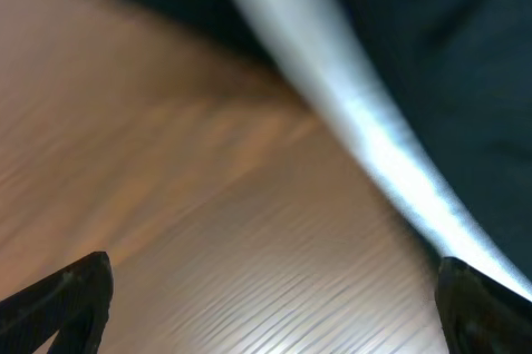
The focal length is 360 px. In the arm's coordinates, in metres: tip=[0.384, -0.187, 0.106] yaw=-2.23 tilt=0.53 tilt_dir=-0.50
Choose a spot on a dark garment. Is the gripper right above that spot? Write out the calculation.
Dark garment: at (494, 31)
Where the gripper would land: (293, 231)
Error right in the picture ≈ 0.109 m
Error up in the picture ≈ 0.108 m
Picture right, in the arm's axes = (cos(yaw), sin(yaw)) = (cos(-2.23), sin(-2.23)) = (-0.612, -0.790)
Picture up, in the arm's axes = (-sin(yaw), cos(yaw)) = (0.790, -0.612)
Move = error right × picture right + error up × picture up = 0.109 × (-0.612, -0.790) + 0.108 × (0.790, -0.612) = (0.019, -0.152) m
New position = tip + move = (0.384, -0.187) + (0.019, -0.152) = (0.403, -0.339) m
Distance to move = √(0.019² + (-0.152)²) = 0.153 m
Lined up (within 0.02 m)? 0.153 ≥ 0.02, so no
